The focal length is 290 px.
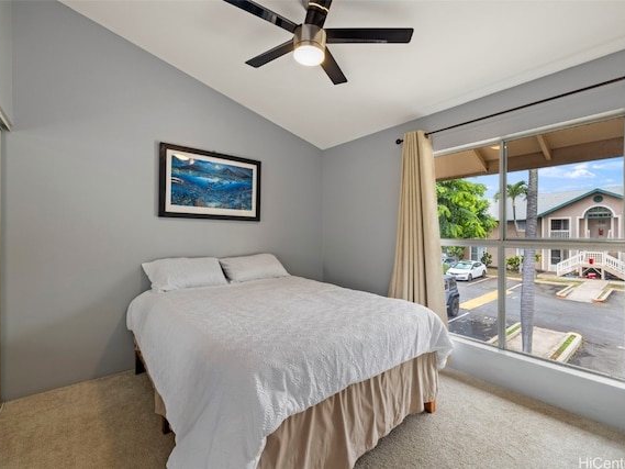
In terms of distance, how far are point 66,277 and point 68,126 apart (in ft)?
3.91

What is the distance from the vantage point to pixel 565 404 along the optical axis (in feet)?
6.41

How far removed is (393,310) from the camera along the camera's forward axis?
1.83 m

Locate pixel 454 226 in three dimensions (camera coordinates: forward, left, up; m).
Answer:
(2.79, -1.38, 0.08)

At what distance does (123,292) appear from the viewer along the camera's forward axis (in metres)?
2.57

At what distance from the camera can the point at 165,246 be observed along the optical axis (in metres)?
2.79

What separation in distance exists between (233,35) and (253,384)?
8.25 feet

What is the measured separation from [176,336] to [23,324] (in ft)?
5.05

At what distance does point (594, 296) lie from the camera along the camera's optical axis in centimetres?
201

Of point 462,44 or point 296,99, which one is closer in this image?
point 462,44

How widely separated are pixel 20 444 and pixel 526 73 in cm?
406

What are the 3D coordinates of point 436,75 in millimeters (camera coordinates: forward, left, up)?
(2296, -995, 1273)

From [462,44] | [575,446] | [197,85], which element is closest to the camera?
[575,446]

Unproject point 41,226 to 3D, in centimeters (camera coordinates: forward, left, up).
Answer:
(223, 205, 6)

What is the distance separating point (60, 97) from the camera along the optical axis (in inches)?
91.0

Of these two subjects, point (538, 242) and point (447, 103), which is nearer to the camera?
point (538, 242)

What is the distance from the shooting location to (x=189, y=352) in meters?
1.37

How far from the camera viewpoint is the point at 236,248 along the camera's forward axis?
10.6ft

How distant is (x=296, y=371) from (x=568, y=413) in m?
2.01

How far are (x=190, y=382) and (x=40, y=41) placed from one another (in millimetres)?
2785

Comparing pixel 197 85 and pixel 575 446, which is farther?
pixel 197 85

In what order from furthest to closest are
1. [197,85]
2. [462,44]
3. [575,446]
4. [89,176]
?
[197,85] > [89,176] > [462,44] > [575,446]

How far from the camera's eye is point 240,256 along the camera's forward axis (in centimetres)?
324
